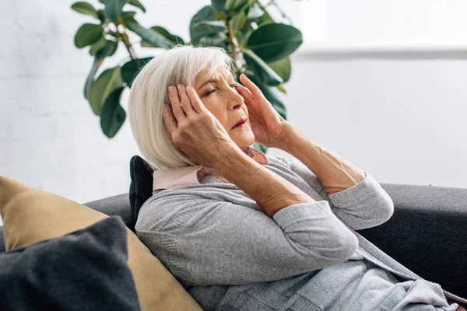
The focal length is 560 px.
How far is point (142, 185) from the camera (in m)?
1.438
